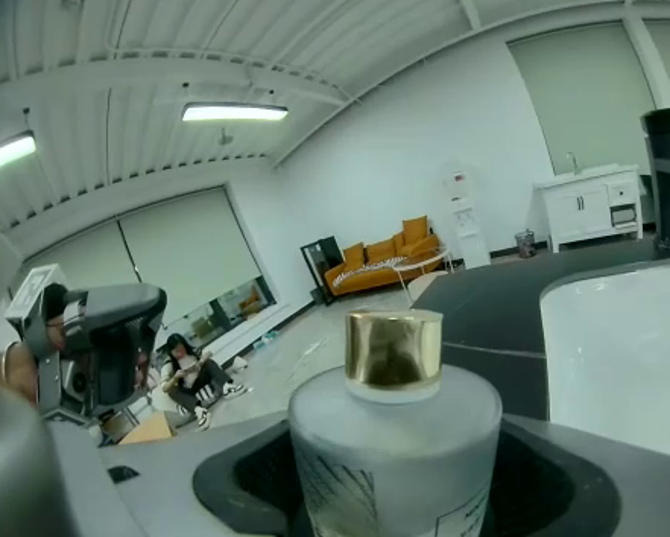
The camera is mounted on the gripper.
Q1. Any idea how far the surface at (283, 139) is from the surface at (189, 324)? Report lengths in feet.
A1. 10.5

Q2. Any idea how far the surface at (306, 142) is from the surface at (523, 294)? Report lengths in feet.
A2. 13.7

Q3. Any idea how far the surface at (284, 368) is from the surface at (372, 152)? Report lengths in feet.
A3. 9.5

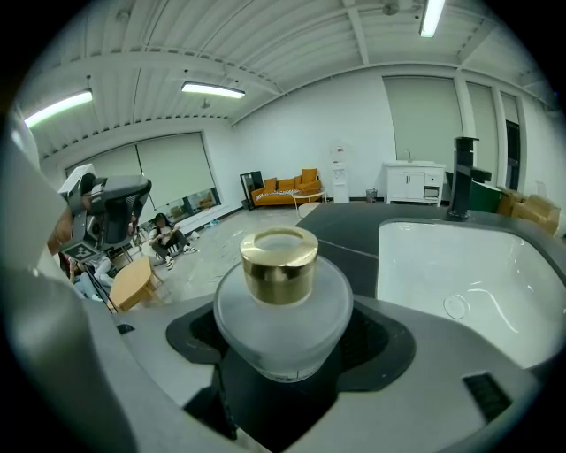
Q4. Any idea how far the surface at (358, 135) is from the surface at (301, 142)? Report lengths in feet.
A4. 4.0

Q5. Any idea how far the surface at (201, 236) is from the surface at (356, 147)? Report lengths in feet.
A5. 12.3

Q6. Any idea how far the surface at (249, 211) is from the surface at (271, 122)? Report lengths in feet.
A6. 8.0

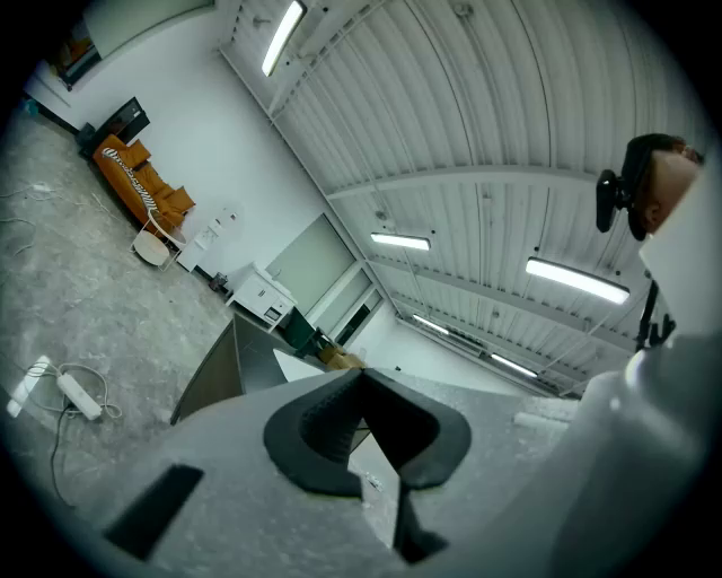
Q7. Any idea how far the surface at (516, 335) is from the surface at (355, 343)? Report lengths in feet.
A7. 13.1

Q8. Any idea how far the surface at (273, 369) is from the surface at (256, 301)? Report lengths in feet.
A8. 8.0

Q9. Any idea how far the surface at (404, 295) is from the surface at (363, 341)? Report lengths in feet.
A9. 6.0

